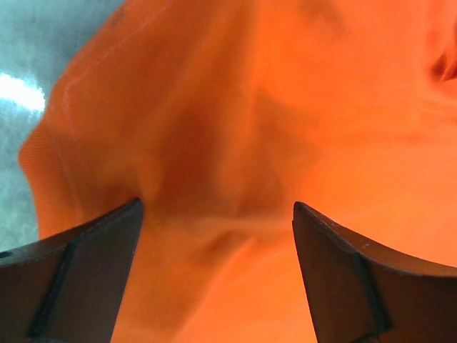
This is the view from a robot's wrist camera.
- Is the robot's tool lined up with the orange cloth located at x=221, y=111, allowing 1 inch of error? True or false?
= false
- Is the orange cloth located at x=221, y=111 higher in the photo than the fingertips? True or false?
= true
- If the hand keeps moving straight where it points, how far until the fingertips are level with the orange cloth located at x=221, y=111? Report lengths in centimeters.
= 3
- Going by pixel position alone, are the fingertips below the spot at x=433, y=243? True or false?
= false
